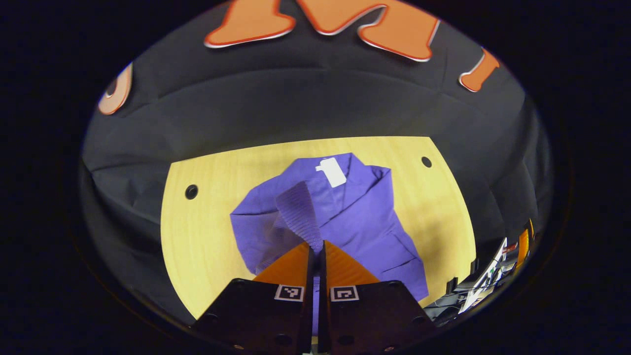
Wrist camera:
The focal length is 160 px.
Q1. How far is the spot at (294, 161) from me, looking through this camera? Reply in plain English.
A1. About 0.468 m from the camera.

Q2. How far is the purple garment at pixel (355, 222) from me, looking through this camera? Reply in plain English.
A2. About 0.389 m from the camera.

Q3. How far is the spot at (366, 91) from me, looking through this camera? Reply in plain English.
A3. About 0.283 m from the camera.

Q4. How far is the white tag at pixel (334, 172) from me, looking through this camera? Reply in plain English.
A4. About 0.463 m from the camera.

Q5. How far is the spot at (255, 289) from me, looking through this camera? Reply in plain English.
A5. About 0.061 m from the camera.

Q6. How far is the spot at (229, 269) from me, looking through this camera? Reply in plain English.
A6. About 0.308 m from the camera.

